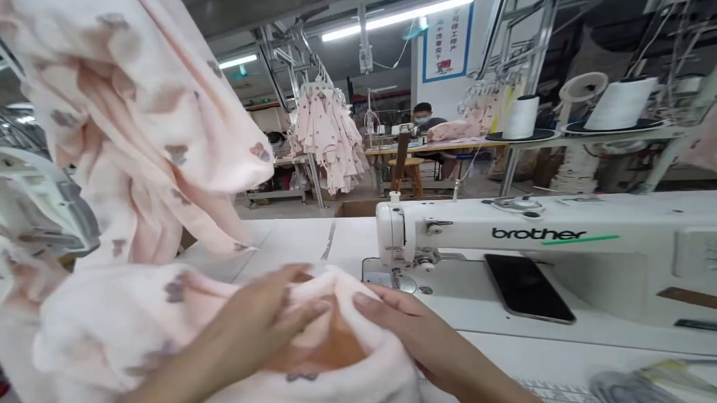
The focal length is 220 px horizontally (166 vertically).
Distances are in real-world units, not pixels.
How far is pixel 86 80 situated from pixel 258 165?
0.886 feet

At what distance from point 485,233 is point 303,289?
0.846 ft

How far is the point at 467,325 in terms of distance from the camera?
39.8 cm

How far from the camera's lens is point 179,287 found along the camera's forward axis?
0.546ft

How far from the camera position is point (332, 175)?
2.035 metres

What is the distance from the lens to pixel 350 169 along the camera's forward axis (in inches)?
81.46

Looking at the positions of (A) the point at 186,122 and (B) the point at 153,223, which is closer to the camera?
(A) the point at 186,122

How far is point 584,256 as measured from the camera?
1.340ft

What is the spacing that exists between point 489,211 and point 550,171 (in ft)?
10.030

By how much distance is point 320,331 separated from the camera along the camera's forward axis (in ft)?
0.745

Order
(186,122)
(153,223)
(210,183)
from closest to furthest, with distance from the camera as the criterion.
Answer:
(186,122), (210,183), (153,223)

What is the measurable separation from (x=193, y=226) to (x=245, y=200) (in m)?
2.367

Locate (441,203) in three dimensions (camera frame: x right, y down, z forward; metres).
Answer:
(0.121, 0.003, 0.374)

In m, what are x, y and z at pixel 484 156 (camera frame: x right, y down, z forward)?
(1.189, -0.600, 2.475)

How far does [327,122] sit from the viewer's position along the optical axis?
5.678ft

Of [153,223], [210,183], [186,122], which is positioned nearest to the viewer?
[186,122]

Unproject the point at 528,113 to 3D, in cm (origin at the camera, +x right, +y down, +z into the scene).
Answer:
(33.4, -24.2, 53.1)

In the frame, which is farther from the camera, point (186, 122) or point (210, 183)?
point (210, 183)

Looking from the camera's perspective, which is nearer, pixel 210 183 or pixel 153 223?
pixel 210 183

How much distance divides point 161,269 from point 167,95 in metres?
0.261

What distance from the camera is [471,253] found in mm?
557

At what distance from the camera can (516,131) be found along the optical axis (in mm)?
563

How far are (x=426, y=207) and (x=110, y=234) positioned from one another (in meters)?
0.534
